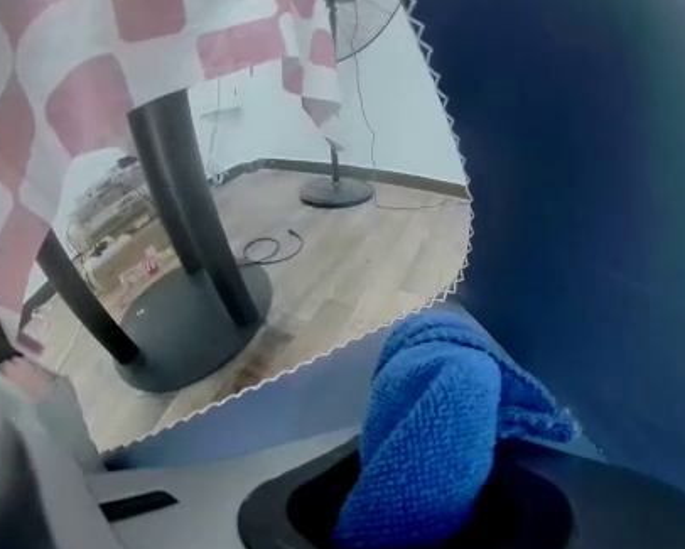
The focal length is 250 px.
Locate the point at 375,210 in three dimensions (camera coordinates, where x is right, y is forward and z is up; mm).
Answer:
(163, 1306, 335)

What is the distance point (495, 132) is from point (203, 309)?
0.933 m

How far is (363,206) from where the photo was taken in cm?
133.2

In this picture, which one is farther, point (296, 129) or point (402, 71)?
point (296, 129)

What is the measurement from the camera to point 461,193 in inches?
55.19

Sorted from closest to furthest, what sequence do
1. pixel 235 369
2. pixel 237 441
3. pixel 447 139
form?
1. pixel 237 441
2. pixel 235 369
3. pixel 447 139

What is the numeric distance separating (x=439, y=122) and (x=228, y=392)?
1510mm

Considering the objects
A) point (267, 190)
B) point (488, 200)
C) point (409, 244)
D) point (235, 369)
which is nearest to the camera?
point (488, 200)

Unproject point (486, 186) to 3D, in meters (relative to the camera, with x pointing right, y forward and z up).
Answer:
(0.070, 0.110, 0.046)

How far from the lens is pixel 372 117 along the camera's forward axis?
1.389 metres

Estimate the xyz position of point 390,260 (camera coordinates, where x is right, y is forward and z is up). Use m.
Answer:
(0.184, 0.974, 0.054)

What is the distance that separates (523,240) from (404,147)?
1530 millimetres

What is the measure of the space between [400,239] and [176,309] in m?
0.907

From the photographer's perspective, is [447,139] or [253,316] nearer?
[253,316]

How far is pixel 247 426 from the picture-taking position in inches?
5.32

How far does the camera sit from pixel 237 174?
1858mm

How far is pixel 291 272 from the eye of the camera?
953 millimetres

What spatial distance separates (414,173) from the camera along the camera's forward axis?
148.8 centimetres

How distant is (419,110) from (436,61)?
143.1 cm

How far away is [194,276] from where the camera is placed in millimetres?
979

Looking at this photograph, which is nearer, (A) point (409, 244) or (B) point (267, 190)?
(A) point (409, 244)

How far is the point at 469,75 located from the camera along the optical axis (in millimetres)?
85

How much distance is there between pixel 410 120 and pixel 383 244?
0.796 m
